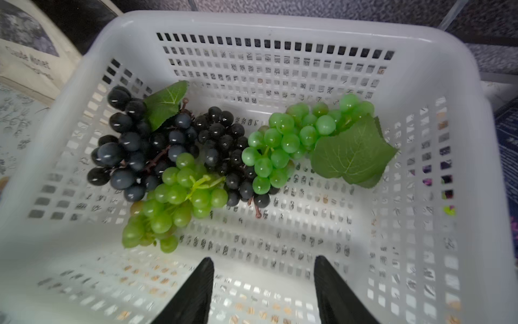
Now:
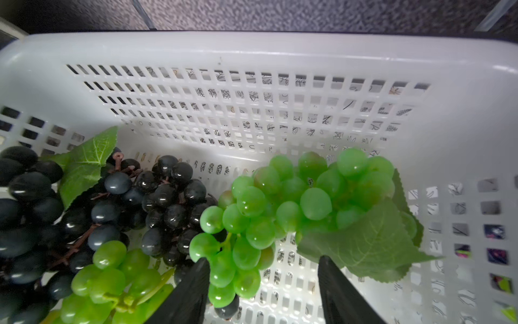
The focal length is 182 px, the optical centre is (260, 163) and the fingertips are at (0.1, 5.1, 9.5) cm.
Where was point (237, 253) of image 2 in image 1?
[273, 157]
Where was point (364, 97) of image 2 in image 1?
[357, 61]
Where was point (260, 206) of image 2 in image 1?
[291, 127]
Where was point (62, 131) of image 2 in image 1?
[141, 83]
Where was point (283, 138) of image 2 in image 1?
[300, 98]
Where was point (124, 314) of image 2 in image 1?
[201, 190]
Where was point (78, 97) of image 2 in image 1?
[154, 59]
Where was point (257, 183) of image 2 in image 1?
[289, 113]
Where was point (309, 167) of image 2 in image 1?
[319, 110]
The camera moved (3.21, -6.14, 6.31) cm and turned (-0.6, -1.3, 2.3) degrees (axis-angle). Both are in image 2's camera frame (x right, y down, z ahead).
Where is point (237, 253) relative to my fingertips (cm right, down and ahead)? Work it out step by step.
Same point in image 1: (273, 157)
Lens distortion: small
Corrected for the turn = (273, 157) rotated by (0.6, 1.3, -2.3) degrees = (277, 154)
Parallax in y = 154 - 253 = -99 px
Pixels from centre = 154 - 163 = -9 px
Depth = (focal length · move down - pixels from centre · move ahead) / parallax = (182 · (-6.14) - (-9) · 6.31) / (-99) = (-1117.48 - (-56.79)) / (-99) = -1060.69 / (-99) = 10.7 cm
Right of the camera ≈ -1.4 cm
Down from the camera ≈ 5.0 cm
Offset = (right, down, depth) - fingertips = (-1.4, 5.0, 10.7) - (0.1, 5.1, 9.5) = (-1.5, -0.1, 1.2) cm
Between the fingers? maybe
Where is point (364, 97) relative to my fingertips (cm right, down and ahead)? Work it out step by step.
Same point in image 1: (357, 61)
Lens distortion: small, but non-square pixels can throw off triangulation
Estimated depth ≈ 11.5 cm
Right of the camera ≈ 6.6 cm
Down from the camera ≈ -3.9 cm
Offset = (right, down, depth) - fingertips = (6.6, -3.9, 11.5) - (0.1, 5.1, 9.5) = (6.5, -9.0, 2.0) cm
Between the fingers? no
